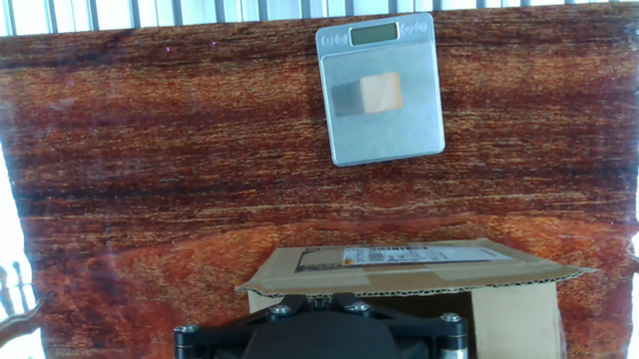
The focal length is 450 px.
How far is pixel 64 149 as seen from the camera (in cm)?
44.5

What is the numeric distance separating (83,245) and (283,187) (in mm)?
212

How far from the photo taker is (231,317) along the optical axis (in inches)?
18.28

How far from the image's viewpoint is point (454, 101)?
0.43 m

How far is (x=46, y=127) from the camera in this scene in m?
0.44

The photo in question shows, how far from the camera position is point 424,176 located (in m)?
0.44

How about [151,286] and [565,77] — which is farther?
[151,286]

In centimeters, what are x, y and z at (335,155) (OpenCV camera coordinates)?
(1.2, -2.9, 42.5)

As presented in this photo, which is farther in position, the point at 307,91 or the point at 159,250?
the point at 159,250

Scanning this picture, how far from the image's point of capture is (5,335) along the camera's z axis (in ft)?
1.56

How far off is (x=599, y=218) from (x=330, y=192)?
0.26 meters

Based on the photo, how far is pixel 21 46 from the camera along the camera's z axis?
0.43 m

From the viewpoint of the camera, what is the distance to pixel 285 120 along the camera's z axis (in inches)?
17.14

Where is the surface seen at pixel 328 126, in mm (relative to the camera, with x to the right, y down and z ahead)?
(5, -56, 421)

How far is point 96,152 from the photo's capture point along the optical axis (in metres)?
0.45

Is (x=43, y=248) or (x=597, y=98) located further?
(x=43, y=248)

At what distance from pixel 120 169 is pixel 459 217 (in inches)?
13.32

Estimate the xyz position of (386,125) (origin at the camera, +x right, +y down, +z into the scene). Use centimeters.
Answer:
(5.9, -5.7, 41.8)

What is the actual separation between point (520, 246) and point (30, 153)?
493 millimetres

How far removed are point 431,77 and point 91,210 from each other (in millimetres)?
356

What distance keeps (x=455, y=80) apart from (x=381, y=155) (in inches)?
3.90
